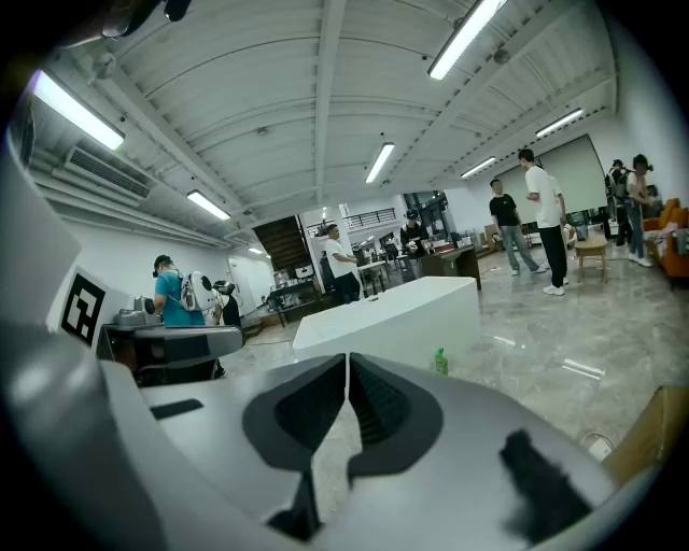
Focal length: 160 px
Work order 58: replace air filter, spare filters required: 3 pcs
Where along the depth axis is point (237, 179), counting from the camera (m)?
2.28 metres.
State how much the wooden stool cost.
The photo can't show what the stool cost, so I can't tell.
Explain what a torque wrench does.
A torque wrench tightens a bolt or nut to a set amount of turning force.
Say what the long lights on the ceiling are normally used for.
They are used to light up the room.
I'm trying to tell which is farther from the camera, point (289, 154) or the white bathtub at (401, 314).
Point (289, 154).
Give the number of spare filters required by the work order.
3 pcs
Looking at this photo, what's the depth of the green cleaner bottle at (440, 362) (m)?
0.99 metres.
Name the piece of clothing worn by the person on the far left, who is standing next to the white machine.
The person next to the white machine is wearing a blue-green shirt.
